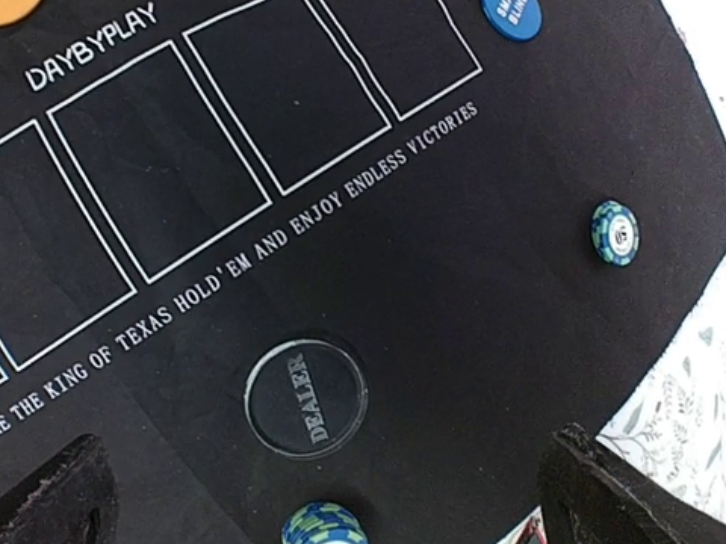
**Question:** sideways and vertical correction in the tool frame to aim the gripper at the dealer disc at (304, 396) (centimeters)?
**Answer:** 0.9 centimeters left / 9.8 centimeters down.

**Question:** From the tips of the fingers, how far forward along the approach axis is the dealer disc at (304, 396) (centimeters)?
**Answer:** 11.2 centimeters.

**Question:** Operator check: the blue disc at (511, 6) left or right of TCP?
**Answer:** Right.

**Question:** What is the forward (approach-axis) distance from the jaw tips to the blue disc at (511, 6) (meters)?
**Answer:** 0.270 meters.

